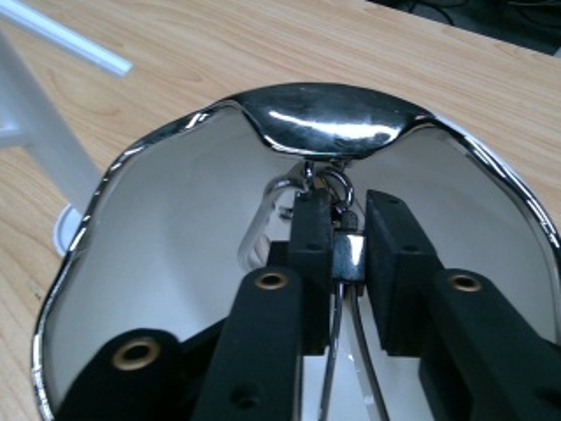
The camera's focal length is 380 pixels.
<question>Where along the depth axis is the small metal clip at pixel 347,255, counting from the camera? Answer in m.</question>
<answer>0.099 m</answer>
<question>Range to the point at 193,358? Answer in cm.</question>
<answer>6.5 cm</answer>
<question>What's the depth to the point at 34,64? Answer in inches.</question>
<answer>13.6 in</answer>
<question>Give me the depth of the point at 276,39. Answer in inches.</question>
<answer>12.9 in</answer>
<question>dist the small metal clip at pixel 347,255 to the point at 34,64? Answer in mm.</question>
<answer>363 mm</answer>
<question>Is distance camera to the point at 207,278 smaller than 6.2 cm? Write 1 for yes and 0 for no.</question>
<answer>0</answer>
